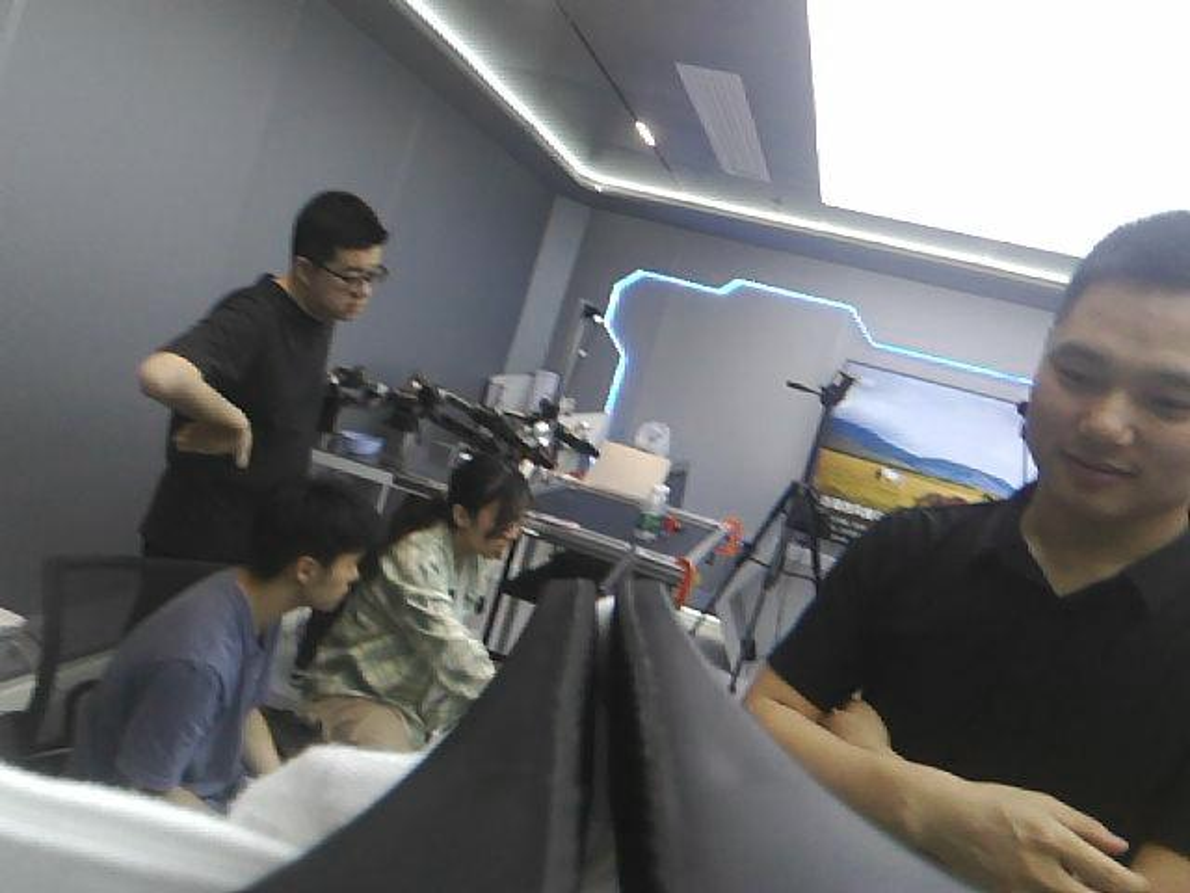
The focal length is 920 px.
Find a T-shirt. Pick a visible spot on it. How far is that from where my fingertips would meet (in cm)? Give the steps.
Where the fingertips would meet: pixel (603, 644), depth ≈ 12.2 cm
T-shirt: pixel (183, 679), depth ≈ 143.0 cm
Ahead = object depth − fingertip depth = 143.0 − 12.2 = 130.8 cm
Right of the fingertips ≈ -63.4 cm
Down from the fingertips ≈ 39.5 cm
Total distance = √(ahead² + right² + down²) = √(130.8² + (-63.4)² + 39.5²) = 150.6 cm
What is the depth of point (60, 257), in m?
2.180
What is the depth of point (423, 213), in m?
3.550
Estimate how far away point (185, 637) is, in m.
1.466
